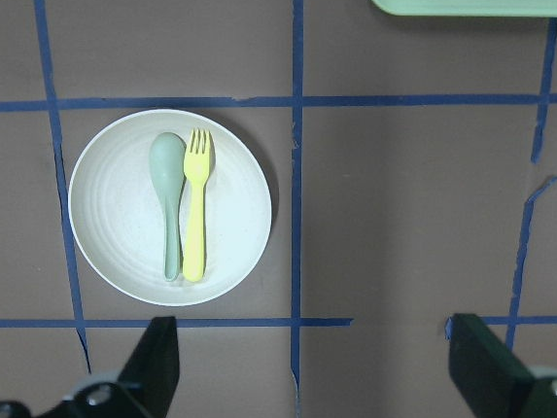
depth reading for the plate @ (118,214): 47.0 centimeters
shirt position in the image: not in the image
range point (197,229) to point (98,146): 12.5 centimeters
point-to-point distance point (412,43)–point (421,195): 14.9 centimeters
